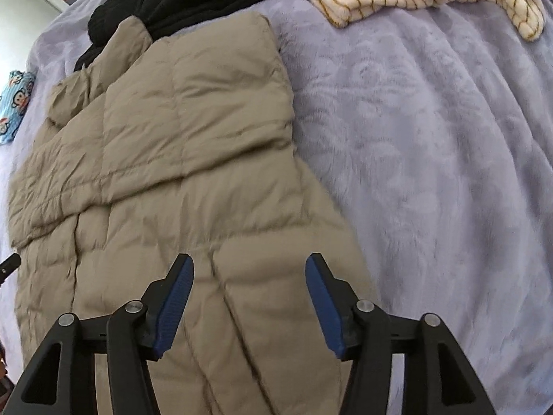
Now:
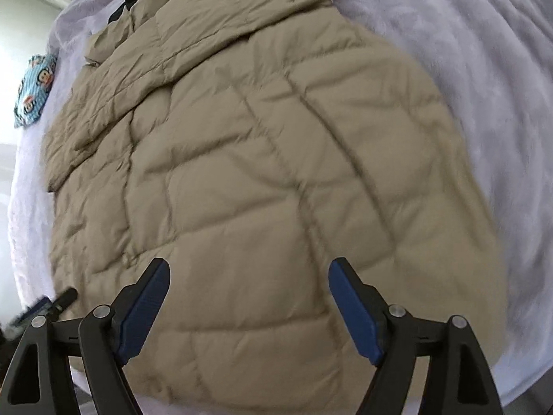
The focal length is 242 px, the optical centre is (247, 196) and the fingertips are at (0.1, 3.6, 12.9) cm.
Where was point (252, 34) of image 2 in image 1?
[185, 179]
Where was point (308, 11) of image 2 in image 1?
[256, 154]
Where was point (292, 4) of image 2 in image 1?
[236, 145]
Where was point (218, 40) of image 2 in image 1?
[149, 179]
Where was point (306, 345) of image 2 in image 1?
out of view
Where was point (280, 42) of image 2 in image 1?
[210, 206]
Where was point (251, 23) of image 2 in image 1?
[186, 163]
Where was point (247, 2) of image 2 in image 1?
[189, 119]
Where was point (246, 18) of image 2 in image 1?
[183, 151]
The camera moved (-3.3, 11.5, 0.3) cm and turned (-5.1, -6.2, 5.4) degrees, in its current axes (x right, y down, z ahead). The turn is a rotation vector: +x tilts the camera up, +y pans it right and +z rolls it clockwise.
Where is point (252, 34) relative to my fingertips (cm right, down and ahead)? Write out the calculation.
In image 1: (185, 179)
Lens distortion: too large to triangulate
Depth by eye ≈ 17.7 cm
Right of the camera ≈ 0.4 cm
Down from the camera ≈ -14.1 cm
Offset = (right, down, depth) - fingertips = (0.4, -14.1, 17.7) - (0.1, 3.6, 12.9) = (0.3, -17.7, 4.8) cm
Between the fingers? no
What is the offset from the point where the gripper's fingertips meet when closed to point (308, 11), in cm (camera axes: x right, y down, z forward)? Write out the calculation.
In image 1: (256, 154)
Lens distortion: too large to triangulate
Depth by eye ≈ 15.8 cm
Right of the camera ≈ 5.3 cm
Down from the camera ≈ -15.9 cm
Offset = (right, down, depth) - fingertips = (5.3, -15.9, 15.8) - (0.1, 3.6, 12.9) = (5.2, -19.5, 2.9) cm
Between the fingers? no
